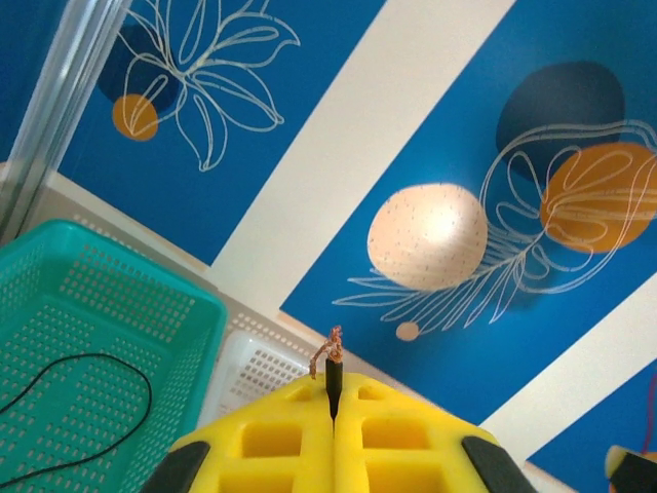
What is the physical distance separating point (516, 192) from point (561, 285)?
0.550ft

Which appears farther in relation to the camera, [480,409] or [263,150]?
[480,409]

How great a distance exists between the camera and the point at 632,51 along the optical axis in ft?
1.59

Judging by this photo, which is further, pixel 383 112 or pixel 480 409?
pixel 480 409

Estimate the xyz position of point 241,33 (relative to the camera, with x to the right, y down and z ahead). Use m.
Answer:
(-0.107, -0.260, 0.490)

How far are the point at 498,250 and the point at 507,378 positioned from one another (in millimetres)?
237

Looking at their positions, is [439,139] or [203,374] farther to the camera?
[439,139]

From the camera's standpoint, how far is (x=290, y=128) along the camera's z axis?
532 millimetres

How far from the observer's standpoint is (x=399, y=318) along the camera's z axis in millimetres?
635

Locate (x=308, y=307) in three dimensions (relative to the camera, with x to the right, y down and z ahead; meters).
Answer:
(-0.032, 0.096, 0.633)

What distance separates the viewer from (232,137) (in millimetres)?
538

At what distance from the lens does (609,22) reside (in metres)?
0.47

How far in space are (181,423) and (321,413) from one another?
397 millimetres

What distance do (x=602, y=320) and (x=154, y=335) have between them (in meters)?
0.68

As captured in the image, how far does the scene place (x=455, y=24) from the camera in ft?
1.57

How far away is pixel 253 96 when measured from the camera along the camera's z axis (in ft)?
1.70

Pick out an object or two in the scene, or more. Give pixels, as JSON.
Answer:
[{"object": "black cable", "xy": [333, 373]}]

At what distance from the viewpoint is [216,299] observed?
591mm
